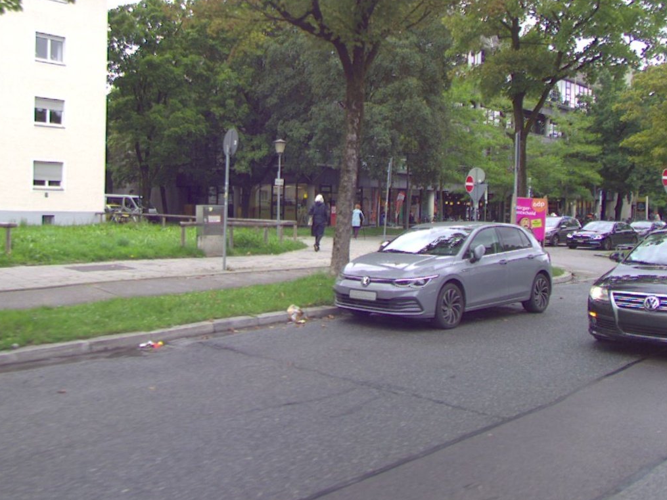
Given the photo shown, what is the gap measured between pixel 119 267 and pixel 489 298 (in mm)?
7236

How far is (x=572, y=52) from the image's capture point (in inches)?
666

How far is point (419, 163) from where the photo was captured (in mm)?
33522

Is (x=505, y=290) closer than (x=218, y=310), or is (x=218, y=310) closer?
(x=218, y=310)

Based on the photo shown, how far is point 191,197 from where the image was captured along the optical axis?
186 feet

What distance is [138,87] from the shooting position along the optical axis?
117 feet

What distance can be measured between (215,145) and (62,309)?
33748 millimetres

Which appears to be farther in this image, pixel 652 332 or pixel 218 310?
pixel 218 310

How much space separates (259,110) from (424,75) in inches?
476

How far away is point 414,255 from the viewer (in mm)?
9747

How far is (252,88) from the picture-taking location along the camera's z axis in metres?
38.8

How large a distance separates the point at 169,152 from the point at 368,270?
2828 cm

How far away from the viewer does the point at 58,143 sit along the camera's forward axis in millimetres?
29428

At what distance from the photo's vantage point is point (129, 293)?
10.0 metres

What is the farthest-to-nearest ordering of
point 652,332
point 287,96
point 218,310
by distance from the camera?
point 287,96, point 218,310, point 652,332

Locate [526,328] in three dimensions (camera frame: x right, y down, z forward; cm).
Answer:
(259, 101, 949)

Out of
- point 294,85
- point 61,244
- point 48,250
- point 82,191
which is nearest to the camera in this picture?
point 48,250

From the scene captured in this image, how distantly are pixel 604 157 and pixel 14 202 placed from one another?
167 ft

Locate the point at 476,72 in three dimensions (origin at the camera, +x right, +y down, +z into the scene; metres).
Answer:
(3.64, -4.45, 17.44)

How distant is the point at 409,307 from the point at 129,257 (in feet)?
26.3

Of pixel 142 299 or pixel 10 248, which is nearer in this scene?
pixel 142 299

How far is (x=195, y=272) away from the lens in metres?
12.8

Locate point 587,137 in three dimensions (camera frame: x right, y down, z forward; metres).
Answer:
(21.20, -9.27, 58.70)
